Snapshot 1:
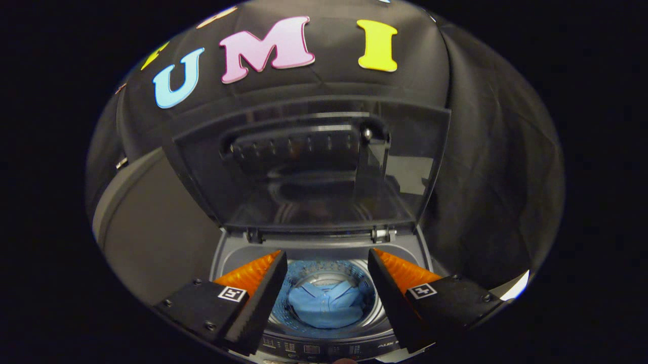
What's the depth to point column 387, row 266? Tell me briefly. The camera depth at point column 387, row 266 is 4.5 inches.
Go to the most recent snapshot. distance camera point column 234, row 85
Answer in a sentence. Looking through the camera, point column 234, row 85 is about 16.8 inches away.
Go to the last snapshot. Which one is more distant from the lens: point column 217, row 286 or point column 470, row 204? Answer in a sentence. As for point column 217, row 286 and point column 470, row 204, the farther away is point column 470, row 204.
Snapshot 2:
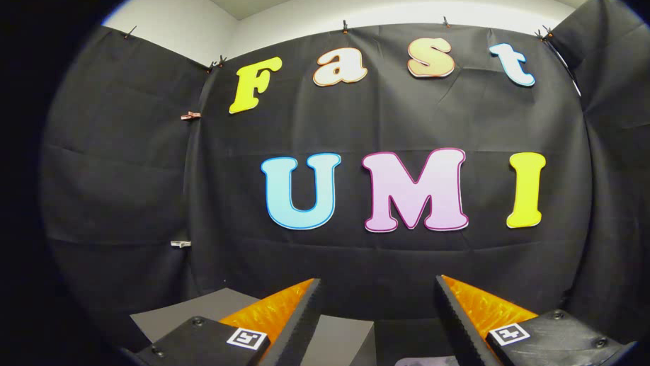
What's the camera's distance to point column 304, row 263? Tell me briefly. The depth of point column 304, row 263 is 34.4 inches.
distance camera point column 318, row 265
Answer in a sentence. Point column 318, row 265 appears at a camera distance of 33.6 inches.
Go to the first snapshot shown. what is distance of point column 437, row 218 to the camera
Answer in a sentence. From the lens, point column 437, row 218 is about 28.5 inches away.
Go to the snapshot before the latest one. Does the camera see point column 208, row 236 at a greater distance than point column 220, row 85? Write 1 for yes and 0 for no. 0
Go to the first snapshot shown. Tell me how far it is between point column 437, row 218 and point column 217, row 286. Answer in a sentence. Measured in 3D, the distance from point column 437, row 218 to point column 217, row 286 is 36.4 inches.
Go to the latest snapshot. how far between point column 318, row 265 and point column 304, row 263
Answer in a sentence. A string stretched from point column 318, row 265 to point column 304, row 263 would measure 2.5 inches.
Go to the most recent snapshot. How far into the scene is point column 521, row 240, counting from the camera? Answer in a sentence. From the lens, point column 521, row 240 is about 23.1 inches away.
